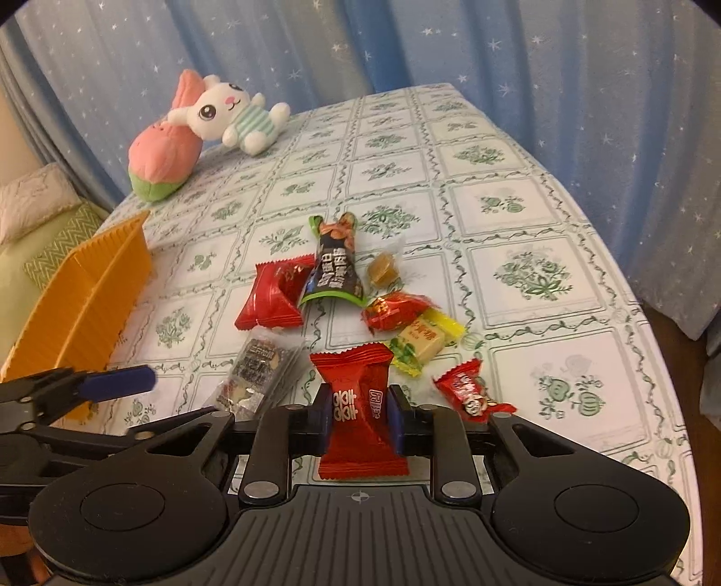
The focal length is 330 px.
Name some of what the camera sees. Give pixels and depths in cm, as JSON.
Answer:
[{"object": "white rabbit", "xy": [230, 112], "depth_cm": 45.0}, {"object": "table", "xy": [517, 189], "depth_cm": 27.0}]

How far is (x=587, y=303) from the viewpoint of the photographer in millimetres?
182

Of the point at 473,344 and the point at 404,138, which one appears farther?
the point at 404,138

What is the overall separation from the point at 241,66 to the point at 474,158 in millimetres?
683

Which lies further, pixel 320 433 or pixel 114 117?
pixel 114 117

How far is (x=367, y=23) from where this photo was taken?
512 millimetres

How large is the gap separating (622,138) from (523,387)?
2.285 feet

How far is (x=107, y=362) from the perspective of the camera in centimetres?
28.0

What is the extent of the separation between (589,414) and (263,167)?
0.491 metres

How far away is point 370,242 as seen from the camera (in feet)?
0.908

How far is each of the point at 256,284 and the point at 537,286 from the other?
0.196 metres

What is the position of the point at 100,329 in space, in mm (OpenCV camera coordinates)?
(-263, 18, 267)

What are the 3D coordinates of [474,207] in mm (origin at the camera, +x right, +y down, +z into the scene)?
(99, -90, 270)

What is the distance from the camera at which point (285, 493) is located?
0.185 ft

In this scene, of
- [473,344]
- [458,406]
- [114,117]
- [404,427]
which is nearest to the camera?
[404,427]

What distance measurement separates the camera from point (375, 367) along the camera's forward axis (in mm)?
139

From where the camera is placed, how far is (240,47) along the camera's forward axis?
58.9cm

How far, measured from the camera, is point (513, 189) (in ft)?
0.889
